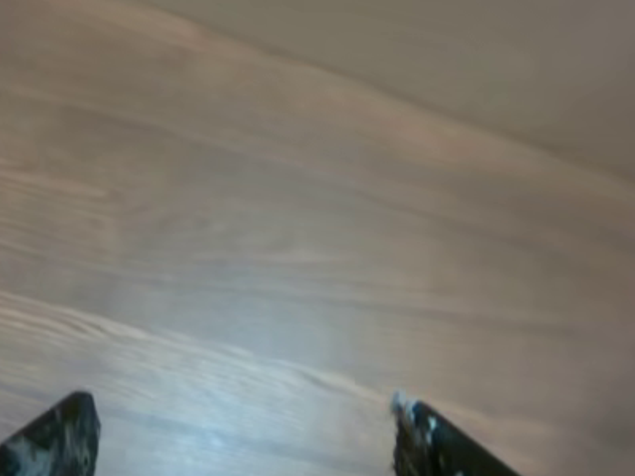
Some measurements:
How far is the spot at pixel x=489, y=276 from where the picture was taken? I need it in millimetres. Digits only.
617
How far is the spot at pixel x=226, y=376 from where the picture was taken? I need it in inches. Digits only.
17.8
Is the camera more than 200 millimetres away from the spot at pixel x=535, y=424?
Yes.
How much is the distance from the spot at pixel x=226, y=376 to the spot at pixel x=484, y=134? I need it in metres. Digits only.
0.477
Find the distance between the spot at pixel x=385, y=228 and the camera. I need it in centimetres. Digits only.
58.8
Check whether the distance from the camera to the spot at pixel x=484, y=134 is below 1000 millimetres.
Yes.
